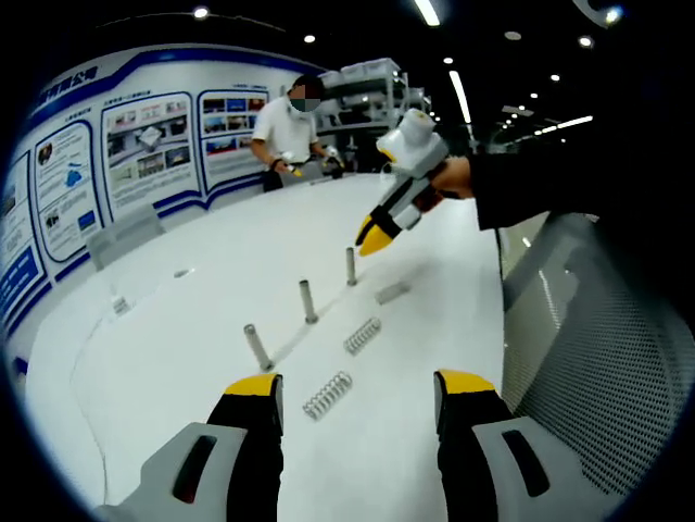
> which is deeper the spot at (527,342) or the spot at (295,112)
The spot at (295,112)
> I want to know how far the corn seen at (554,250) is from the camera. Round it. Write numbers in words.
Not visible
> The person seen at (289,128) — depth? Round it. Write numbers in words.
One hundred twenty-eight centimetres
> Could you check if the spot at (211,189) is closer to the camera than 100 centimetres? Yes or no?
No
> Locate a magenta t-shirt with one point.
Can't see any magenta t-shirt
